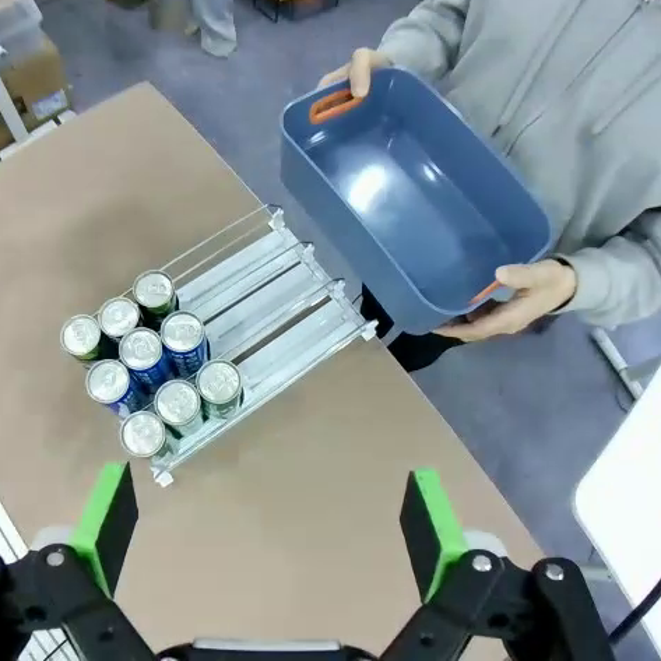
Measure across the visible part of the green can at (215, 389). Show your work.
Physical size ≈ 5.1 cm
Edges: (197, 389), (242, 389)
Size in pixels = 242 - 197 = 45 px
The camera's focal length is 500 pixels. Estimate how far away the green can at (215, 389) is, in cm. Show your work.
Distance = focal length * physical size / size in pixels = 500 * 5.1 / 45 = 56.7 cm
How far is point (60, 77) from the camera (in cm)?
175.6
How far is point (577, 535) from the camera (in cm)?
151.0
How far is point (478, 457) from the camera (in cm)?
160.5
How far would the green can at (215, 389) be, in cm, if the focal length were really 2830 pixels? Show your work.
Distance = focal length * physical size / size in pixels = 2830 * 5.1 / 45 = 320.7 cm
